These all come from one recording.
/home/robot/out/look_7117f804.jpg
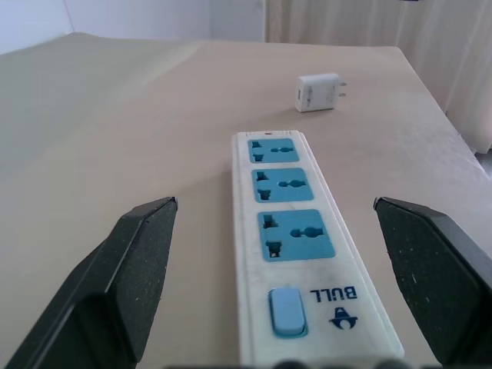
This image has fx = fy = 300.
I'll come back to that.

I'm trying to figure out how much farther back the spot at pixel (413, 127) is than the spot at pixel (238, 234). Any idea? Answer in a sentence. Seen from the camera, the spot at pixel (413, 127) lies further off than the spot at pixel (238, 234) by about 18.0 cm.
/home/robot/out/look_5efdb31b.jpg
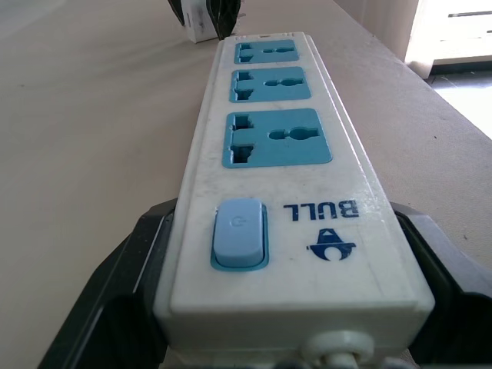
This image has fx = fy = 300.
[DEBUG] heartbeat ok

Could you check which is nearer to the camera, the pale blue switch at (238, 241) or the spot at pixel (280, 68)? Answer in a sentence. Of the pale blue switch at (238, 241) and the spot at pixel (280, 68), the one in front from the camera's view is the pale blue switch at (238, 241).
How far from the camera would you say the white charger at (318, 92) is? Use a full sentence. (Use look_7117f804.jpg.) The distance from the camera to the white charger at (318, 92) comes out to 33.4 cm.
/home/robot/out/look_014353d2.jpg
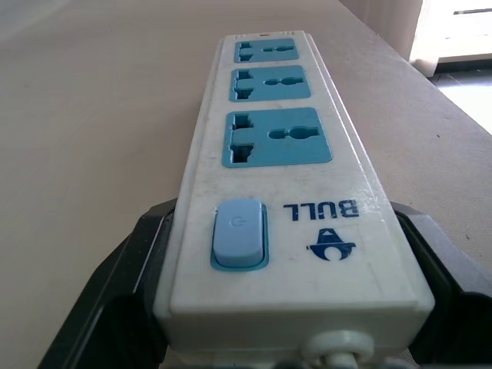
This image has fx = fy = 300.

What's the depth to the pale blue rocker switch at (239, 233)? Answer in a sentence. Along the camera's viewing axis, the pale blue rocker switch at (239, 233) is 6.6 cm out.
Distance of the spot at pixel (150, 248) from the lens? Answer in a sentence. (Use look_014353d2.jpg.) The distance from the camera to the spot at pixel (150, 248) is 6.8 cm.
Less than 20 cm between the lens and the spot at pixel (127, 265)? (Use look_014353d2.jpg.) yes
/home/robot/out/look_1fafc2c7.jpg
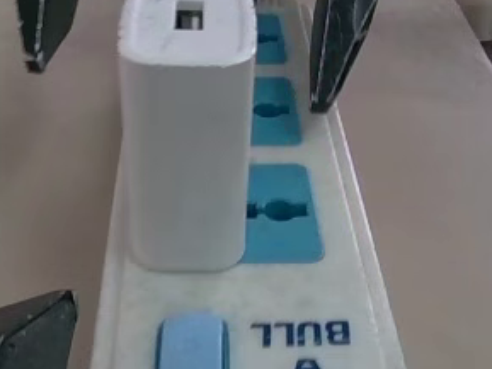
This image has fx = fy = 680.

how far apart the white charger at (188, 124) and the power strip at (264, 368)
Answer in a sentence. The distance from the white charger at (188, 124) to the power strip at (264, 368) is 4.3 cm.
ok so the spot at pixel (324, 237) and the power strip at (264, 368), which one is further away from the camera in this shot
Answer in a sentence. Ranking the spot at pixel (324, 237) and the power strip at (264, 368) by depth, the farther comes out as the spot at pixel (324, 237).
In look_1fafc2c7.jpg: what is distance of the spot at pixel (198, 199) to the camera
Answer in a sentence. Along the camera's viewing axis, the spot at pixel (198, 199) is 12.2 cm out.
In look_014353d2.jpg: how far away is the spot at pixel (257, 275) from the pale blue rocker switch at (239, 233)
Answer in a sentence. The distance of the pale blue rocker switch at (239, 233) from the spot at pixel (257, 275) is about 1.0 cm.
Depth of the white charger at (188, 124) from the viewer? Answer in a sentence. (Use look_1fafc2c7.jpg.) Along the camera's viewing axis, the white charger at (188, 124) is 11.3 cm out.
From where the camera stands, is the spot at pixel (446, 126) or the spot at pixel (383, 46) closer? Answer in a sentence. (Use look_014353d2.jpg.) The nearer to the camera, of the spot at pixel (446, 126) and the spot at pixel (383, 46), is the spot at pixel (446, 126).
